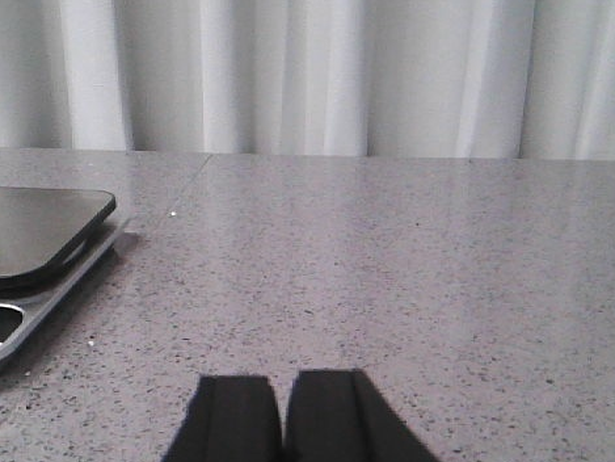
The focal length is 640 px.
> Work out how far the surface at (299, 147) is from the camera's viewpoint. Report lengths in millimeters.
742
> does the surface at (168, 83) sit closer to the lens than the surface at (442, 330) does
No
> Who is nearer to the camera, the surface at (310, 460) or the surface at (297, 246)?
surface at (310, 460)
